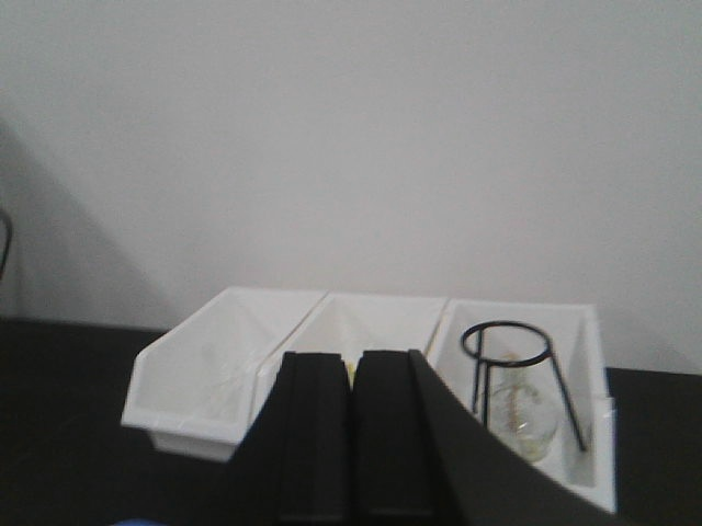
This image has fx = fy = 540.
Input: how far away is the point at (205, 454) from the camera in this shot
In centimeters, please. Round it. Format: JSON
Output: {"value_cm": 60}
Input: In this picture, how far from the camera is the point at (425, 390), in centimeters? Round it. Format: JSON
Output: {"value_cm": 10}
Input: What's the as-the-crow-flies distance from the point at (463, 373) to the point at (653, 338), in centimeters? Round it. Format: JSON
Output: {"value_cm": 24}
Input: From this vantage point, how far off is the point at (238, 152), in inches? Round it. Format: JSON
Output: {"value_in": 30}
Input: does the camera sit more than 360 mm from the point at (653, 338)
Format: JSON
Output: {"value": true}
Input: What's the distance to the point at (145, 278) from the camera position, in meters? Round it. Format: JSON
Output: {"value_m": 0.90}
